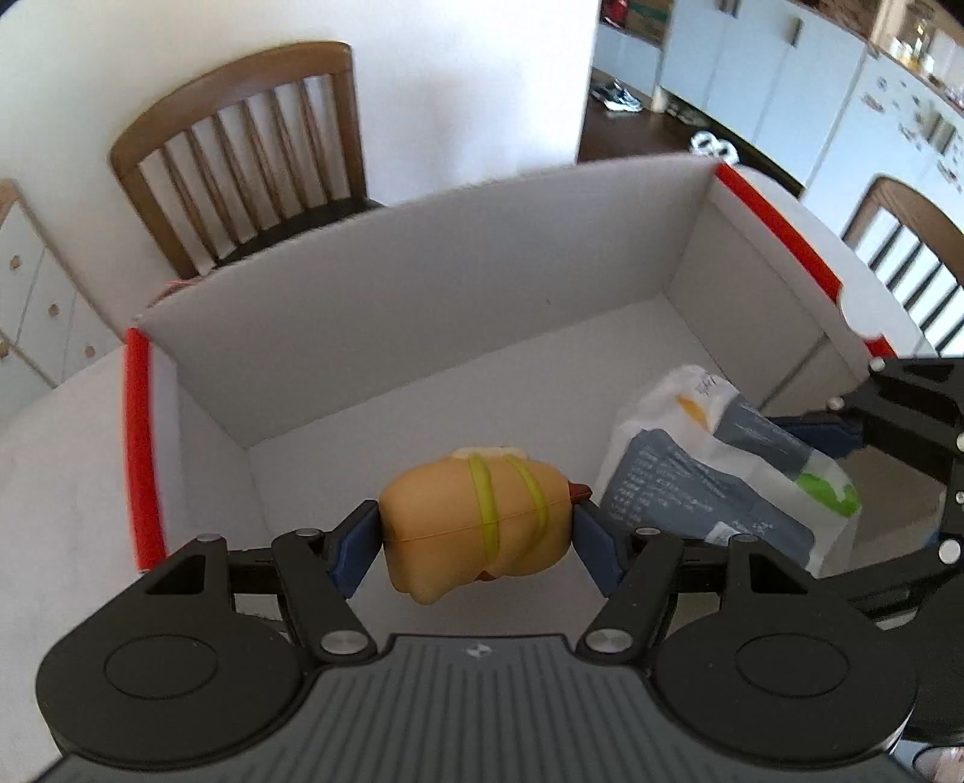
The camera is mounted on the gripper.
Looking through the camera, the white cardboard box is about 17.4 cm away.
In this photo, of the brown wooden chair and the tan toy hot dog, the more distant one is the brown wooden chair.
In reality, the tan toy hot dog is 4.2 cm wide.
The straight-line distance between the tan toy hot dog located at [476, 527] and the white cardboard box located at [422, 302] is 9.2 cm.
